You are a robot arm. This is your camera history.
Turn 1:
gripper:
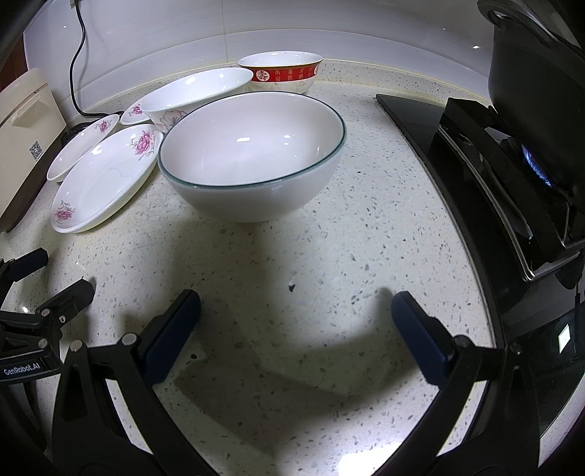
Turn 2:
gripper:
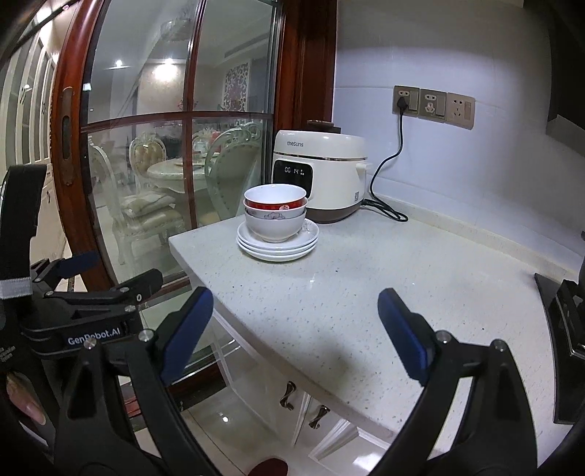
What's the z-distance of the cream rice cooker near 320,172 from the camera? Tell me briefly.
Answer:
It's about 448 mm away.
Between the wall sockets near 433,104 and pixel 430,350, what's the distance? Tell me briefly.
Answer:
Just about 641 mm.
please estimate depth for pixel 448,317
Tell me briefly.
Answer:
I'd estimate 243 mm.
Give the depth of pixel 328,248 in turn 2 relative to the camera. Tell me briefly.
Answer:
Approximately 412 mm.
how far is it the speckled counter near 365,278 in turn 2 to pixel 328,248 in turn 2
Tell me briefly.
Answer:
Straight line: 102 mm.
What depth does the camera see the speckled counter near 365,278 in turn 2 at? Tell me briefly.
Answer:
I'd estimate 331 mm.
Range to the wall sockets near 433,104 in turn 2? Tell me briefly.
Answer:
455 mm, roughly.
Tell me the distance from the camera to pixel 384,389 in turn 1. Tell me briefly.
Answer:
Depth: 79 mm.
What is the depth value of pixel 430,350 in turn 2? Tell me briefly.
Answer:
Estimated at 65 mm.
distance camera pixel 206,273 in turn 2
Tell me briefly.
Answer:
Roughly 321 mm from the viewpoint.
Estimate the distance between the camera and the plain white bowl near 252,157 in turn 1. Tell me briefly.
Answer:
About 146 mm from the camera.
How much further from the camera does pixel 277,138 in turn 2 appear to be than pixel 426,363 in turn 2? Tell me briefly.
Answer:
Roughly 440 mm.
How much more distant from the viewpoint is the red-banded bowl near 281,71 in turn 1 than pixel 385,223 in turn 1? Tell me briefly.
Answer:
Roughly 40 mm farther from the camera.
